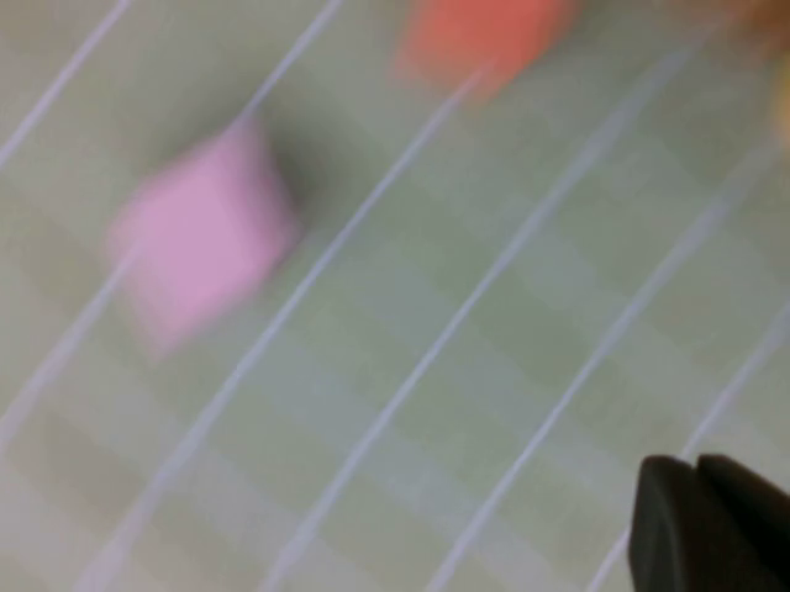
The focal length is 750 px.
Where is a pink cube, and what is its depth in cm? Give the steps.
Location: (210, 225)
Edges: (159, 175), (242, 298)
Span in the image = √((242 − 159)² + (298 − 175)²) = 148 px
Physical span ≈ 4.6 cm
Depth = focal length × physical span ÷ span in the image = 750 × 4.6 ÷ 148 = 23.3 cm
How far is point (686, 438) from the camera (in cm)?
27.5
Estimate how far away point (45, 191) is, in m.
0.232
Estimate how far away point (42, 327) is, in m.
0.236
